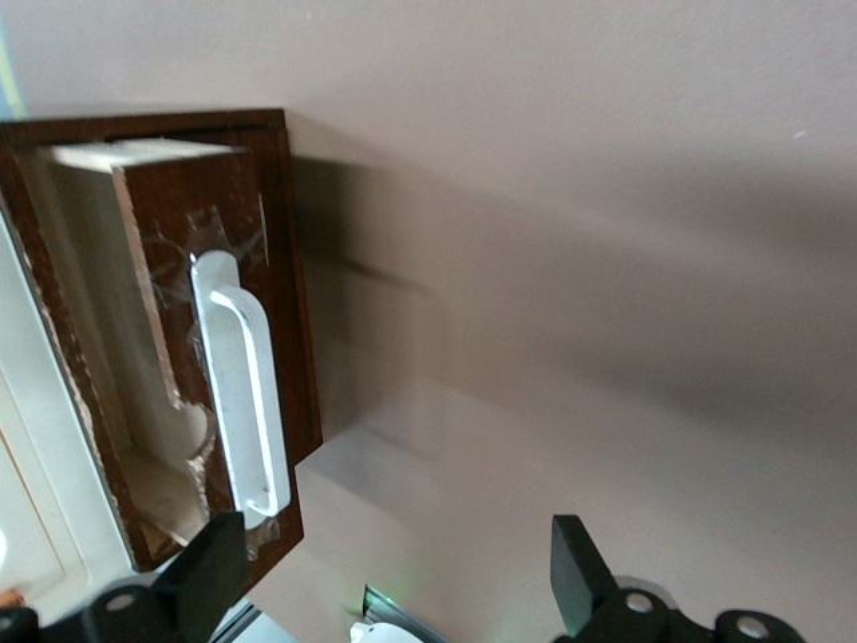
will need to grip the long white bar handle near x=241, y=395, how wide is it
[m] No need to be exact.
Best guess: 0.04 m.
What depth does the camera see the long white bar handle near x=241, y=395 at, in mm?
342 mm from the camera.
